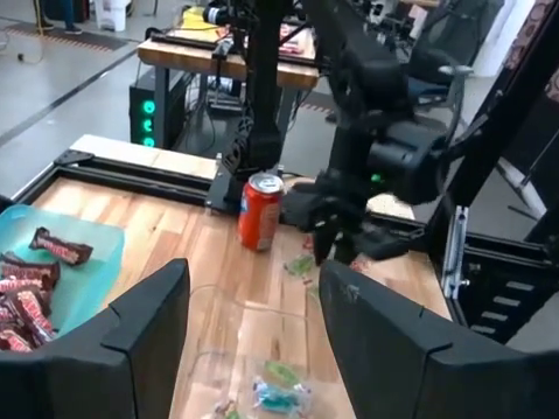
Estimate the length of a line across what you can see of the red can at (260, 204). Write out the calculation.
True size ≈ 13.0 cm
Opposite edges: (254, 249), (266, 172)
Size in pixels = √((266 − 254)² + (249 − 172)²) = 78 px
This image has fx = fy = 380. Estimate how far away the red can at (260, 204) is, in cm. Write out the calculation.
Distance from the camera = focal length × true size / size in pixels = 380 × 13.0 / 78 = 63.3 cm
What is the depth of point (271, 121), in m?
0.63
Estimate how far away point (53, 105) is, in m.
3.05
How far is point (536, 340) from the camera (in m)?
1.71
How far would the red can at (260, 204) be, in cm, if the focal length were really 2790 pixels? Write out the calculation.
Distance from the camera = focal length × true size / size in pixels = 2790 × 13.0 / 78 = 465.0 cm
